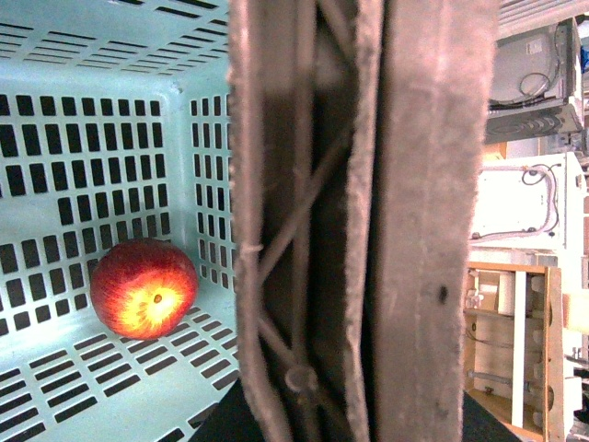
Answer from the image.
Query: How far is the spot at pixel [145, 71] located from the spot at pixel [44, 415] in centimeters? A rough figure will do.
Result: About 22 centimetres.
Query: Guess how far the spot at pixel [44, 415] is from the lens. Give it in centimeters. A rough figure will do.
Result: About 22 centimetres.
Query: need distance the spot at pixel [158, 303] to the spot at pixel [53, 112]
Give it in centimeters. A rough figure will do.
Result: About 15 centimetres.
